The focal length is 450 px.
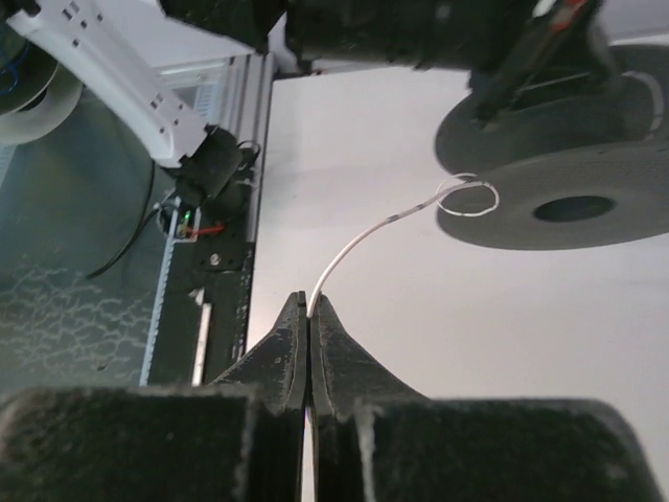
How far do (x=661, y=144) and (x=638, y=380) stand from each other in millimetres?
328

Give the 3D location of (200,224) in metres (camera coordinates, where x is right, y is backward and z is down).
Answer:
(-0.189, -0.625, -0.037)

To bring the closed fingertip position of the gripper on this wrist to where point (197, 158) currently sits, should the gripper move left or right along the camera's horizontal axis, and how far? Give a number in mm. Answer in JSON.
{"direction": "left", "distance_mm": 149}

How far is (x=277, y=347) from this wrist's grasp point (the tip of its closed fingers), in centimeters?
5.3

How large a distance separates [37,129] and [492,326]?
81.3cm

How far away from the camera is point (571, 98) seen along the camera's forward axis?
293 mm

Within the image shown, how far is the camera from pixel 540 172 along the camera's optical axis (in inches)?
11.04

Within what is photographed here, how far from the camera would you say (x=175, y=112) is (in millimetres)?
470

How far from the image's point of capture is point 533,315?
0.52m

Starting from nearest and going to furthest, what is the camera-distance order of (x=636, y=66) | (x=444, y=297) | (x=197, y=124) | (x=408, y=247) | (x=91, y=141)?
1. (x=636, y=66)
2. (x=197, y=124)
3. (x=444, y=297)
4. (x=408, y=247)
5. (x=91, y=141)

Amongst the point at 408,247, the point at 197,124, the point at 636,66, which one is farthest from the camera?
the point at 408,247

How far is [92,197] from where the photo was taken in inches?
27.16

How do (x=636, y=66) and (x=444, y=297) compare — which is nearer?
(x=636, y=66)

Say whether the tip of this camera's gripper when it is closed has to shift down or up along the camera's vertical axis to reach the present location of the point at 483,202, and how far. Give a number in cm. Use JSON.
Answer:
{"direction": "up", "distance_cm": 5.2}

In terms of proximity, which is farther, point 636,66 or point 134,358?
point 134,358

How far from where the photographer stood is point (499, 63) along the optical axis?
9.50 inches

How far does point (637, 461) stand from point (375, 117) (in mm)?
683

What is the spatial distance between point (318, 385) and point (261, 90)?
2.398ft

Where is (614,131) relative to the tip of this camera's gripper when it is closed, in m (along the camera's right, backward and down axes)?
(0.190, -0.149, -0.095)

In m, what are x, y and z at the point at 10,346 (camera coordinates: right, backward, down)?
(-0.446, -0.595, 0.132)

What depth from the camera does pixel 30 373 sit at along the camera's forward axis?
57.2 cm

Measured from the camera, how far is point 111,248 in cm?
64.1

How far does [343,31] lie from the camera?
0.23 metres

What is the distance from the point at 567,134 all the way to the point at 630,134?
47 millimetres

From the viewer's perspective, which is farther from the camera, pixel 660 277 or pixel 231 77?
pixel 231 77

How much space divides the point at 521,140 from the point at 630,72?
7.3cm

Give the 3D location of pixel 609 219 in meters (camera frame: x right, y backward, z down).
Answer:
(0.203, -0.340, -0.024)
